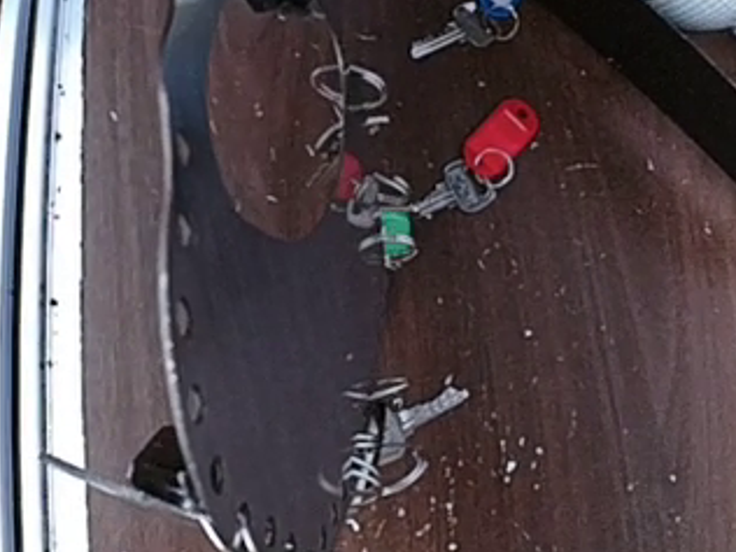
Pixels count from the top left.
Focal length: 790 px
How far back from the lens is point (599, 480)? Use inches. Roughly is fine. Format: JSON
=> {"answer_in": 14}
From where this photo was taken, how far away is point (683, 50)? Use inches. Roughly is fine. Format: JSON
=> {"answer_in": 13}
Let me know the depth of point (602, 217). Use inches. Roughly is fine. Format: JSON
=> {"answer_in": 15}
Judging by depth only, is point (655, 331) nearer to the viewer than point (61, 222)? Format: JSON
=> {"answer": false}
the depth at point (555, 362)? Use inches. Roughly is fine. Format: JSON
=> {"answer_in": 14}
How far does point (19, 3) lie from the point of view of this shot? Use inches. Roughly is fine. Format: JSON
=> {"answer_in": 13}
